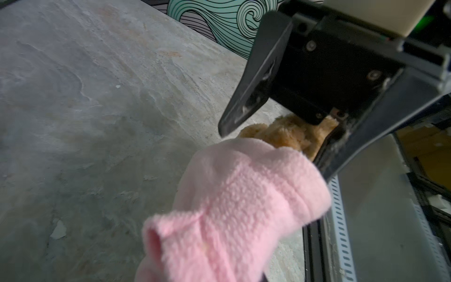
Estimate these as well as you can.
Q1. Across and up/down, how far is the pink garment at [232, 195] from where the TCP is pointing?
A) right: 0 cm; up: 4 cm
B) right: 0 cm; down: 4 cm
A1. A

